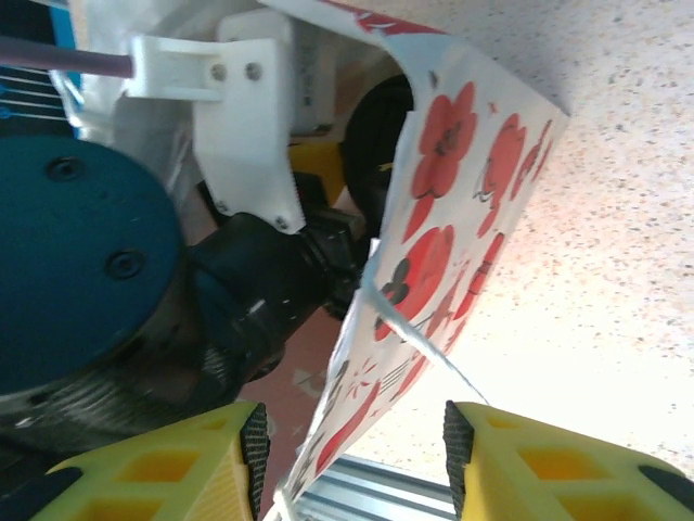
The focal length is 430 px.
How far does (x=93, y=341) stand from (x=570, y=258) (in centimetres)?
31.4

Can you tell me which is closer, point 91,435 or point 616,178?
point 91,435

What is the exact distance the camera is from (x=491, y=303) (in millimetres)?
348

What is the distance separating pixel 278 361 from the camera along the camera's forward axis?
183mm

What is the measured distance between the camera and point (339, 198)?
0.887ft

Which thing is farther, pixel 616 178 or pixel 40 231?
pixel 616 178

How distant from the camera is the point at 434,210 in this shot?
0.476 ft

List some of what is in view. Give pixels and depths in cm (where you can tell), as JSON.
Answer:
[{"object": "flowered bag wall", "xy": [457, 183], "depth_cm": 15.3}, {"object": "string handle", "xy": [418, 337]}]

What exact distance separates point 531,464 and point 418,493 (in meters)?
0.402

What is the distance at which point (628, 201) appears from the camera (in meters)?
0.283

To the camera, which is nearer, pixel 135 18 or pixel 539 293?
pixel 135 18

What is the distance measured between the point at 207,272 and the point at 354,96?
0.159 metres

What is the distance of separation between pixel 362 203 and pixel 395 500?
0.335m

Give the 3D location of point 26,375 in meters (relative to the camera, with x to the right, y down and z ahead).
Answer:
(-0.053, 0.018, 0.069)

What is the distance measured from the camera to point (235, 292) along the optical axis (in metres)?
0.157

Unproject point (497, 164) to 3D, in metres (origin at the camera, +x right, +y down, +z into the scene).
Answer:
(0.066, -0.045, 0.188)

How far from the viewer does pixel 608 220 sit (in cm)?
29.1

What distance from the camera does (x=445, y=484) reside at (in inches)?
15.73
